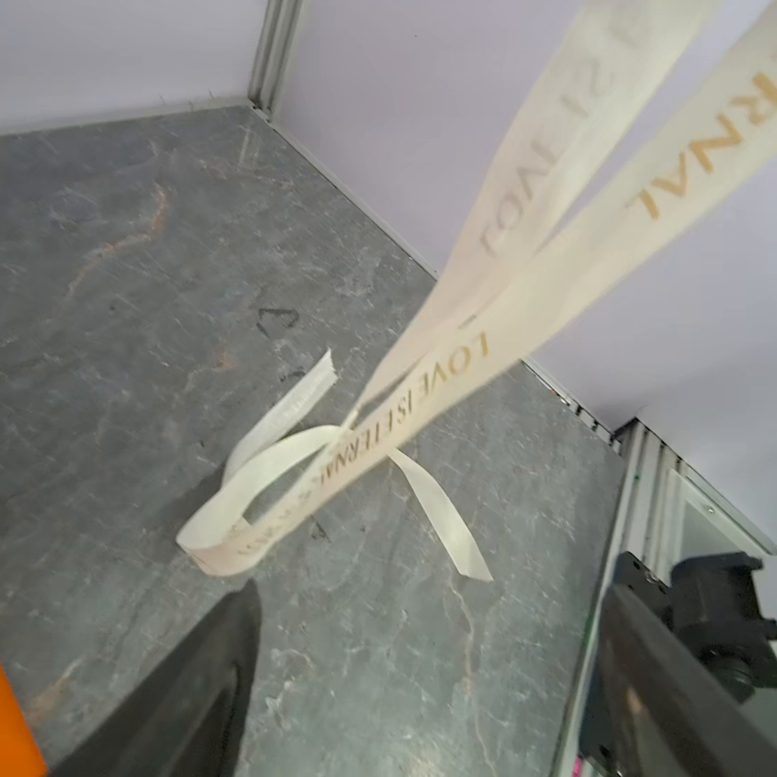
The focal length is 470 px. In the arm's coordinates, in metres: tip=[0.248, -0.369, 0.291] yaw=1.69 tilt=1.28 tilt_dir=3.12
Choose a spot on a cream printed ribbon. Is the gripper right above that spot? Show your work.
Cream printed ribbon: at (747, 117)
Spot straight below the gripper: (205, 773)
Offset right in the picture ≈ 0.039 m
Offset up in the picture ≈ 0.077 m
Picture right, in the arm's axes = (cos(yaw), sin(yaw)) = (cos(1.69), sin(1.69)) = (-0.119, 0.993)
Picture up, in the arm's axes = (-sin(yaw), cos(yaw)) = (-0.993, -0.119)
Move = offset right * picture right + offset up * picture up = 0.039 * (-0.119, 0.993) + 0.077 * (-0.993, -0.119) = (-0.081, 0.030) m
Target = tip + move = (0.248, -0.369) + (-0.081, 0.030) = (0.167, -0.339) m
Length of the move = sqrt((-0.081)^2 + 0.030^2) = 0.086 m
Lined up (within 0.02 m)? 0.086 >= 0.02, so no
